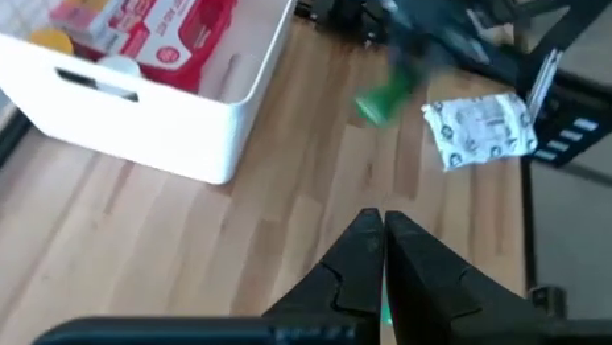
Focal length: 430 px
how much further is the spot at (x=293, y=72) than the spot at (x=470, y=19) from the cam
14.8 inches
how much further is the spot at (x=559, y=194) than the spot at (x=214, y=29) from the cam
46.4 inches
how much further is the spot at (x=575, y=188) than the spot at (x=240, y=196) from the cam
49.4 inches
